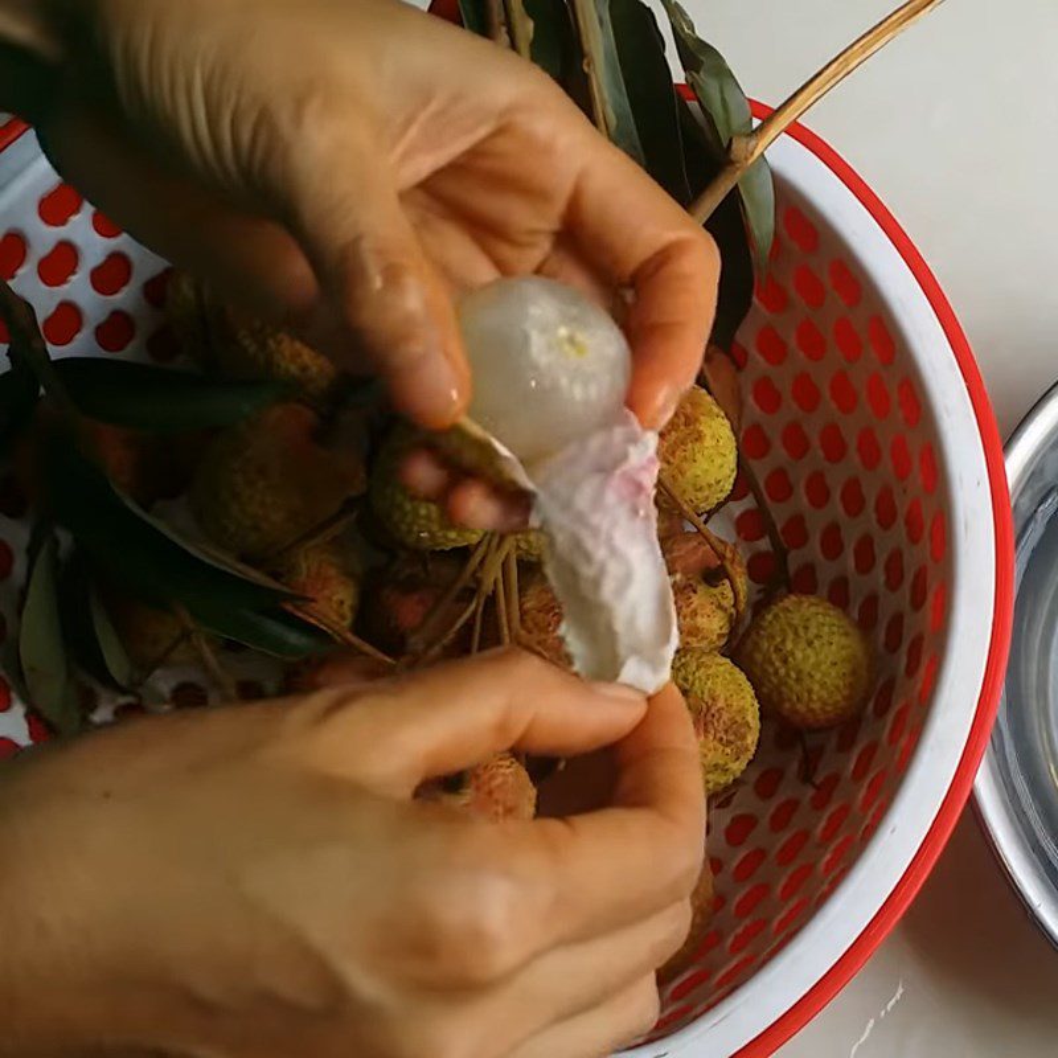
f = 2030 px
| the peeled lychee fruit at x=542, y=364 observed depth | 35.6cm |
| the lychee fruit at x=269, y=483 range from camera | 45.4cm |
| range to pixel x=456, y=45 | 38.2cm |
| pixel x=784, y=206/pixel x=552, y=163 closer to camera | Pixel x=552, y=163 |
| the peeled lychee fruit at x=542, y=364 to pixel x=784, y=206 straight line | 12.5cm |
